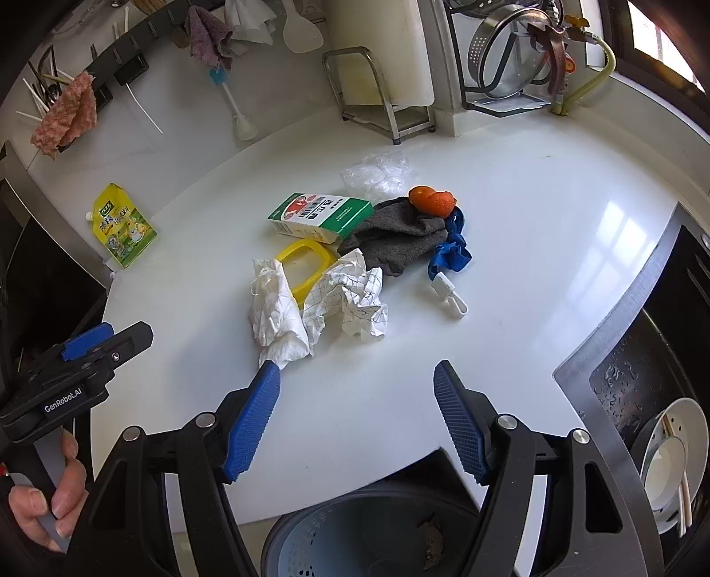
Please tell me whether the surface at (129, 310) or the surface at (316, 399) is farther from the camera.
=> The surface at (129, 310)
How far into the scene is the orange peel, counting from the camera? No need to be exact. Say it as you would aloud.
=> Twenty-two centimetres
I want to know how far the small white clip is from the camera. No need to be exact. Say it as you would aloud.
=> Twenty centimetres
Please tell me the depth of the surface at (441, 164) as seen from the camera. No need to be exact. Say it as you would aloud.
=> Thirty-one centimetres
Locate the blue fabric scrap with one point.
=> (453, 255)
